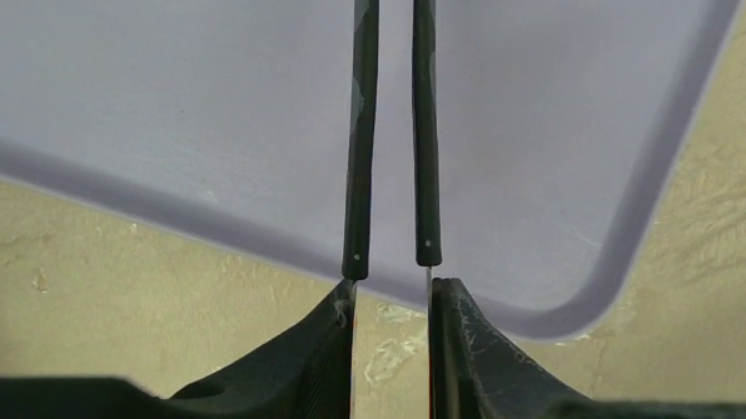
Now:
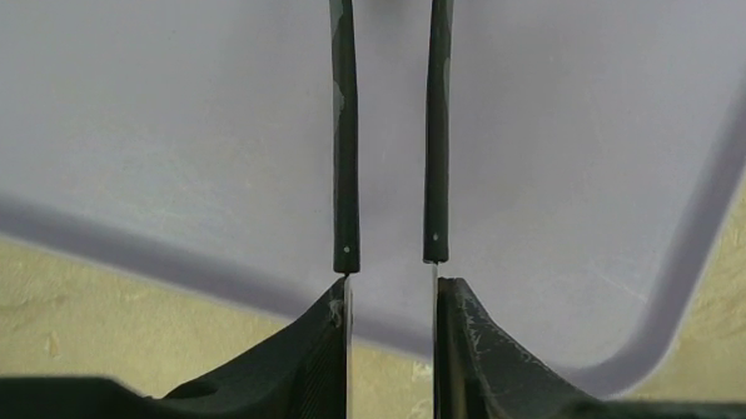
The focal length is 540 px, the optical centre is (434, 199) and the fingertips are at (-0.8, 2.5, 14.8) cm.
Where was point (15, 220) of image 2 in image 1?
[5, 162]
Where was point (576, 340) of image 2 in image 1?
[533, 286]
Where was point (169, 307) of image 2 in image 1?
[148, 245]
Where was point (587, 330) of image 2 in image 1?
[544, 277]
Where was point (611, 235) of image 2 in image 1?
[566, 185]
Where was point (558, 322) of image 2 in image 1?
[515, 267]
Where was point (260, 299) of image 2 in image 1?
[244, 242]
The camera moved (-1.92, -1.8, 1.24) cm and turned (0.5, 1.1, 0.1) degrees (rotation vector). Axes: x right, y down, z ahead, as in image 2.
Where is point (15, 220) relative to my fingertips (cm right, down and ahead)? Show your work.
Same point in image 1: (5, 162)
Lens distortion: small
Without the rotation = (5, 162) rotated by (-0.5, -1.1, -0.1) degrees = (-12, 167)
Disparity in y = 167 − 220 = -53 px
Pixels from centre = 167 − 199 = -32 px
Depth = (focal length × move down − pixels from centre × move ahead) / disparity = (540 × (-1.8) − (-32) × 1.24) / (-53) = (-972 − (-39.68)) / (-53) = -932.32 / (-53) = 17.6 cm
Right of the camera ≈ -13.9 cm
Down from the camera ≈ 0.7 cm
Offset = (right, down, depth) − fingertips = (-13.9, 0.7, 17.6) − (-0.8, 2.5, 14.8) = (-13.1, -1.8, 2.8) cm
Is that point where the fingertips would close? no
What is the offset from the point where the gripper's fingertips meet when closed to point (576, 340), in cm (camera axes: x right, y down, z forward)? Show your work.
Same point in image 1: (533, 286)
Lens distortion: small
Without the rotation = (533, 286) rotated by (-0.5, -1.1, -0.1) degrees = (523, 290)
Disparity in x = 523 − 576 = -53 px
Pixels from centre = 523 − 434 = 89 px
Depth = (focal length × move right − pixels from centre × move ahead) / disparity = (540 × (-1.92) − 89 × 1.24) / (-53) = (-1036.8 − 110.36) / (-53) = -1147.16 / (-53) = 21.6 cm
Right of the camera = (x − centre x) × depth / focal length = (576 − 434) × 21.6 / 540 = 5.7 cm
Down from the camera = (y − centre y) × depth / focal length = (340 − 199) × 21.6 / 540 = 5.6 cm
Offset = (right, down, depth) − fingertips = (5.7, 5.6, 21.6) − (-0.8, 2.5, 14.8) = (6.5, 3.1, 6.8) cm
Is that point where the fingertips would close? no
